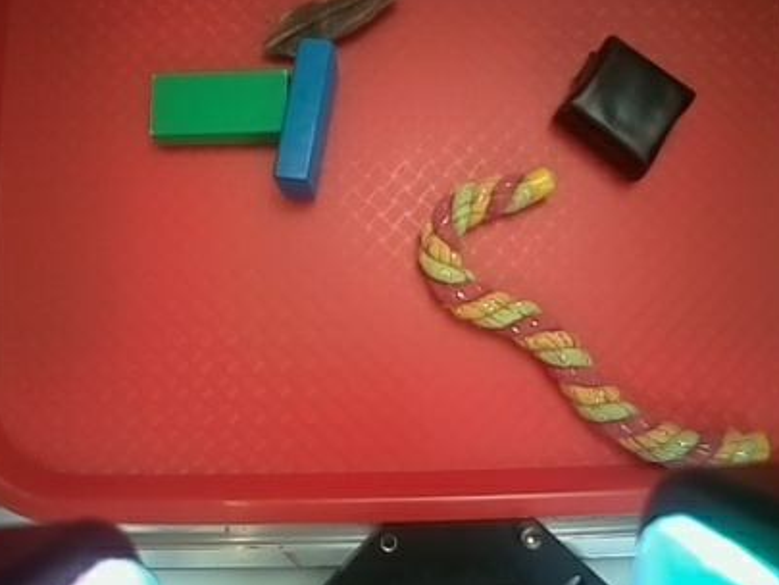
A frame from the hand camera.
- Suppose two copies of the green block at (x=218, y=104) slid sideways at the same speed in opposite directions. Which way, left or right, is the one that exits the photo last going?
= right
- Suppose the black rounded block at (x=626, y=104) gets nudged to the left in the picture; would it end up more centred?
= yes
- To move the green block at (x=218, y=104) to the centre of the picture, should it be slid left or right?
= right
